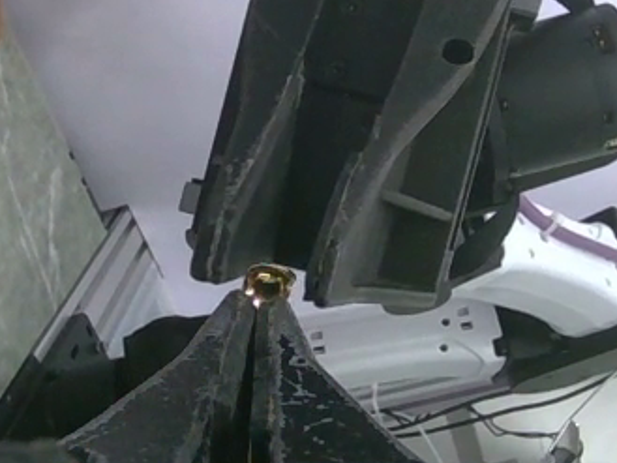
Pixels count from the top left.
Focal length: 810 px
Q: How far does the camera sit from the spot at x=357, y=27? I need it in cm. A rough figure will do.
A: 22
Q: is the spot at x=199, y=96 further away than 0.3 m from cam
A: yes
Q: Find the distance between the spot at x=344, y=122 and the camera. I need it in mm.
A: 214
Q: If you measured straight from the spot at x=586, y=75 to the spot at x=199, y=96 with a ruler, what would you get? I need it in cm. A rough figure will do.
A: 55
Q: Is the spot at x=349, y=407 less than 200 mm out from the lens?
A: yes
